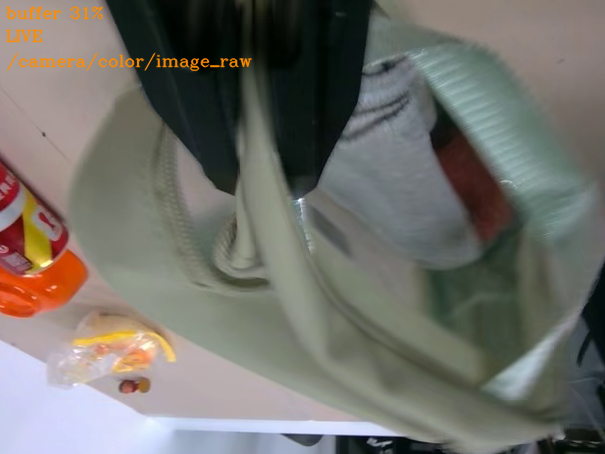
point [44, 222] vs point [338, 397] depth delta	195 mm
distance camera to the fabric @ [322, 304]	96 mm
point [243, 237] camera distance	86 mm
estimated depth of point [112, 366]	420 mm
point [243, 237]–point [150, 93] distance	36 mm
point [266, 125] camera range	67 mm
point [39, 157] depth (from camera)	288 mm
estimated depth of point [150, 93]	62 mm
